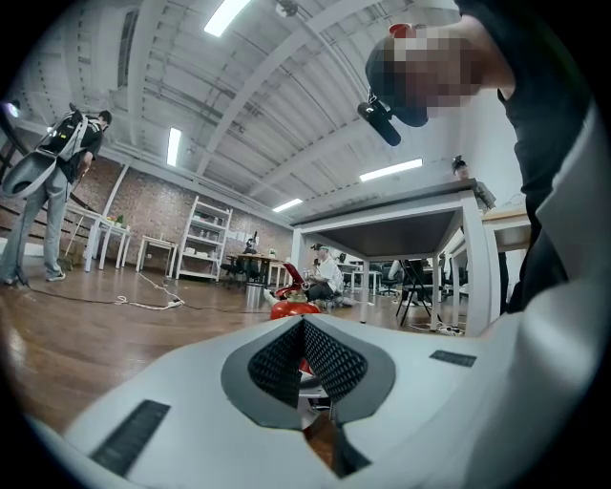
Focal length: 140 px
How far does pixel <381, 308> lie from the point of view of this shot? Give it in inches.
Around 83.0 inches.

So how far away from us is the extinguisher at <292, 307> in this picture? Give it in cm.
Around 31.4 centimetres.

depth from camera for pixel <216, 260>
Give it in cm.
Around 319.1 centimetres.

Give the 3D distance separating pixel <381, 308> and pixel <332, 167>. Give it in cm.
Around 311.3 centimetres.

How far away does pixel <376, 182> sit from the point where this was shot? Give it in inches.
Around 133.2 inches.

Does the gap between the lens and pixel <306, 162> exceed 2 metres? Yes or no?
Yes.

